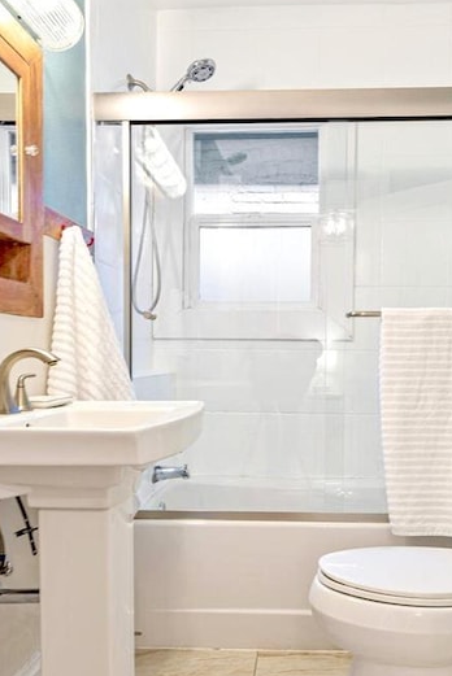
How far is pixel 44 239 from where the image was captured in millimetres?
1906

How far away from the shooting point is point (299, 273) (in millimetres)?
2382

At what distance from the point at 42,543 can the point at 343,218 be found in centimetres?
154

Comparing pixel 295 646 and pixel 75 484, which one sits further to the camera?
pixel 295 646

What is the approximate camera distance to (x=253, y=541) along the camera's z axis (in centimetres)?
213

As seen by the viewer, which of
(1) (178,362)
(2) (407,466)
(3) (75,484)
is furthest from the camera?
(1) (178,362)

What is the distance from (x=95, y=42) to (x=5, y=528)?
157cm

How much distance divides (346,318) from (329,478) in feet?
1.78

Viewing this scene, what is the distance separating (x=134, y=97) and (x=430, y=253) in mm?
1105

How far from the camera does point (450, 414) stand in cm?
201

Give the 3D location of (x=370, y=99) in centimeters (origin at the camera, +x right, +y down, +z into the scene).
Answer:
(46, -75, 218)

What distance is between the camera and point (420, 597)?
142cm

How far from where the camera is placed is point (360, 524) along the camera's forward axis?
2.11 metres

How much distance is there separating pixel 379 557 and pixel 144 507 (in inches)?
34.6

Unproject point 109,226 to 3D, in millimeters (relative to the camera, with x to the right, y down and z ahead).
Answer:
(-385, -369, 2358)

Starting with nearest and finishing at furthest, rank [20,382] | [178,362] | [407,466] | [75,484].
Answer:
[75,484]
[20,382]
[407,466]
[178,362]

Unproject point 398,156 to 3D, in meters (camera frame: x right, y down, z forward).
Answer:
(0.58, -0.61, 2.30)

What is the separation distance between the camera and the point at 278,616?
209cm

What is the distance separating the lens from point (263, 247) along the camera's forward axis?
2445mm

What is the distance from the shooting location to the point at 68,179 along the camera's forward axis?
210 cm

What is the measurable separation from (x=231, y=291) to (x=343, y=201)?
497mm

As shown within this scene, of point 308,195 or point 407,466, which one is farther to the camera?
point 308,195
